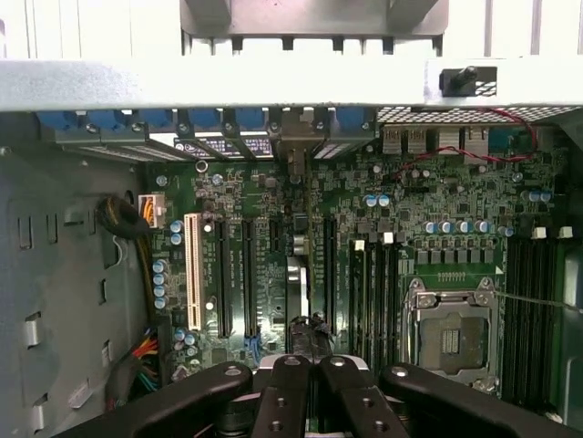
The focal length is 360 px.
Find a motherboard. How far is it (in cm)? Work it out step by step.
Position in the image: (399, 255)
Opposite edges: (153, 257), (535, 271)
Span in the image = √((535 - 153)² + (271 - 257)²) = 382 px
Actual span ≈ 29.7 cm
Distance = focal length · actual span / span in the image = 360 · 29.7 / 382 = 28.0 cm
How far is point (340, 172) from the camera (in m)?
0.270
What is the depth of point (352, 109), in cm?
14.6
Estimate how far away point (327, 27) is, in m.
0.275
